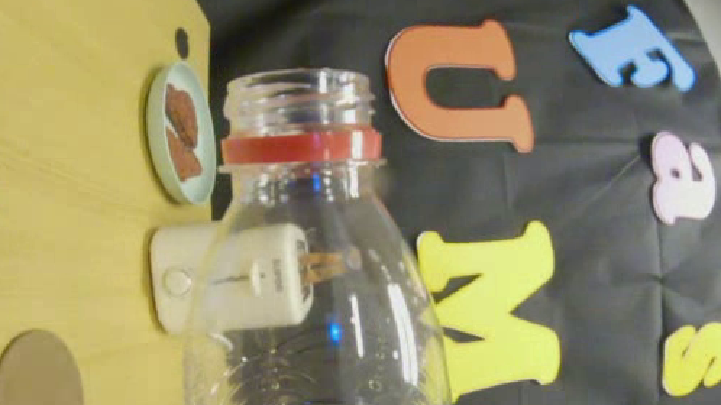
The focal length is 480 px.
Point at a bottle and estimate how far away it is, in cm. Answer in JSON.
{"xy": [319, 399], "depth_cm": 8.9}
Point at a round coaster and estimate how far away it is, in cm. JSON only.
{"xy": [36, 373], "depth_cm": 28.3}
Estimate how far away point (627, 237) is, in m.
0.879
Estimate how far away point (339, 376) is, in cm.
8.9
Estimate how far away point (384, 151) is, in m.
0.869
